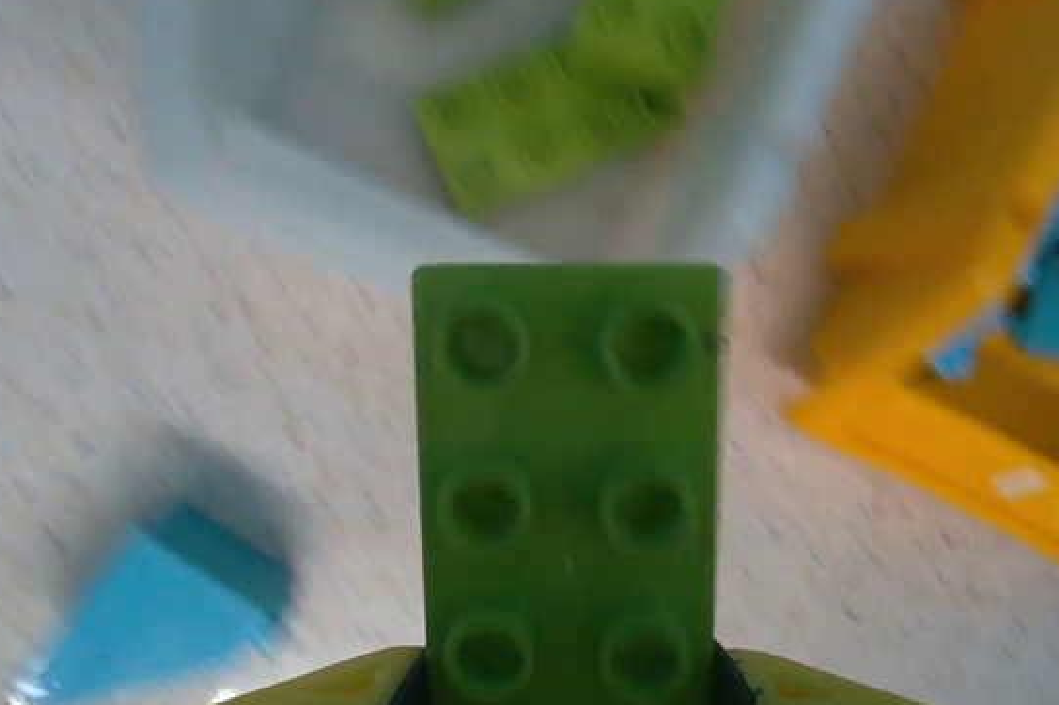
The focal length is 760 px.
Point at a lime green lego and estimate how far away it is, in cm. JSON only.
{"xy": [515, 129], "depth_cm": 18.7}
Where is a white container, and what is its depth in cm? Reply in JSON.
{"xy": [286, 59], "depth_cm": 19.1}
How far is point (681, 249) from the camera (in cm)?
15.4
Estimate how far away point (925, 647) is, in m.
0.248
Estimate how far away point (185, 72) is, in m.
0.143
